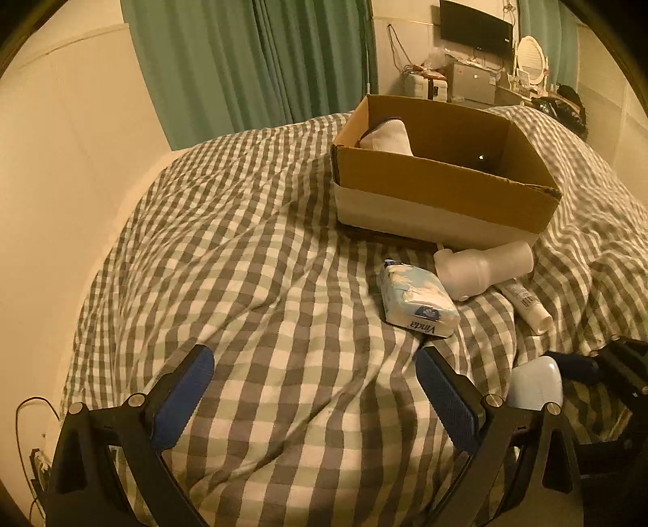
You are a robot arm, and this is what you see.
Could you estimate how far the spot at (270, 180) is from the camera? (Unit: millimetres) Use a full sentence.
The camera is separated from the spot at (270, 180) by 315 millimetres.
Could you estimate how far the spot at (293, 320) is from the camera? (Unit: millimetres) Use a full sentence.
The camera is separated from the spot at (293, 320) by 147 millimetres.
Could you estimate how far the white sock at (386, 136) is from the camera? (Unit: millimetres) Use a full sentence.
The camera is separated from the white sock at (386, 136) by 221 millimetres.
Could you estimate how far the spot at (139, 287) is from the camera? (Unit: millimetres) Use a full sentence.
The camera is separated from the spot at (139, 287) by 177 millimetres.
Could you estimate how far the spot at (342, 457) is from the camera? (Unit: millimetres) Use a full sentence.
The camera is separated from the spot at (342, 457) by 93 millimetres.
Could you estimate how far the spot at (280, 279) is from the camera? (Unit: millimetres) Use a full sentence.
The camera is separated from the spot at (280, 279) by 182 millimetres.
